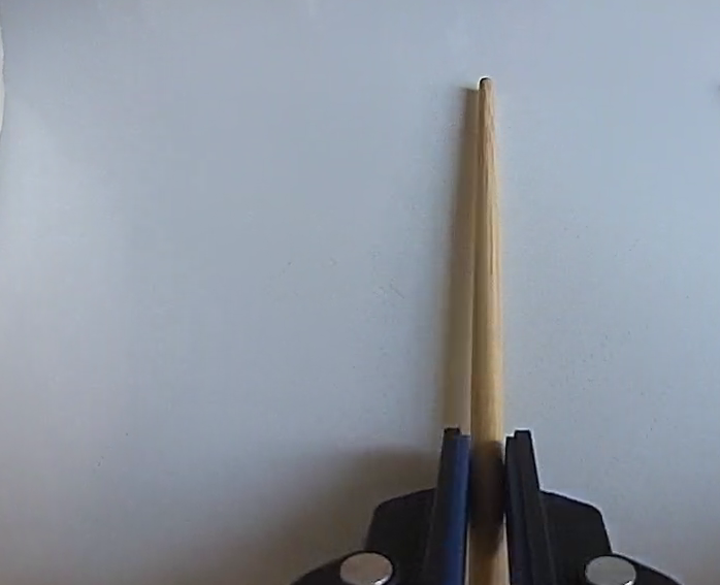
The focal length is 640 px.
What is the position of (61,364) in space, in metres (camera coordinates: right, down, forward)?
(-0.078, 0.018, 0.151)

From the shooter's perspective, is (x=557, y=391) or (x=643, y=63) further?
(x=643, y=63)

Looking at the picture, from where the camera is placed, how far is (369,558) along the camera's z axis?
0.080 m

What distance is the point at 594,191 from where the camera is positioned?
173mm

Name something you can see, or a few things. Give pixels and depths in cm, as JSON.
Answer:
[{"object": "counter", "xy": [282, 116], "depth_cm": 19.5}]

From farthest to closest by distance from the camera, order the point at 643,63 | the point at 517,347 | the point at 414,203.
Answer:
the point at 643,63, the point at 414,203, the point at 517,347

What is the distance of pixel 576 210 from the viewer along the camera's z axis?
0.169 metres

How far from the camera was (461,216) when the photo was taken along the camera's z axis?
0.169 metres

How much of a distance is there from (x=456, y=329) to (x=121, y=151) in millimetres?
122

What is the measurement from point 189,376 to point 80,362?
31 millimetres

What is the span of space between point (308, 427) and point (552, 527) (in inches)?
2.59

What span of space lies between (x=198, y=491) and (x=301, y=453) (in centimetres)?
2.5

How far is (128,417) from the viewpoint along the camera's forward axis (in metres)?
0.143

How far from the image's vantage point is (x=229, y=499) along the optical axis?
131 millimetres

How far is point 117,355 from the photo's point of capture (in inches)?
5.97

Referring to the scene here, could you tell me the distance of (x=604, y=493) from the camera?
12.6 centimetres

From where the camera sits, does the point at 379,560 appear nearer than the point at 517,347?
Yes

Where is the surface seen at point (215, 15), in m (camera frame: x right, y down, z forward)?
(-0.062, -0.108, 0.231)
